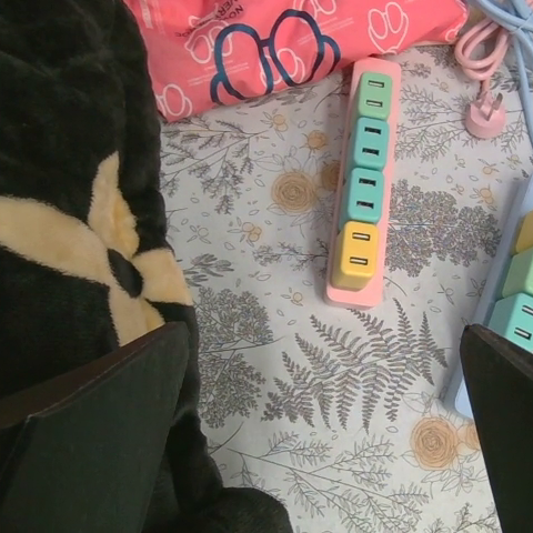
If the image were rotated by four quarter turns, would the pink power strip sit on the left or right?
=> right
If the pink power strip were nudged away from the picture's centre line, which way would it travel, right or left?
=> right
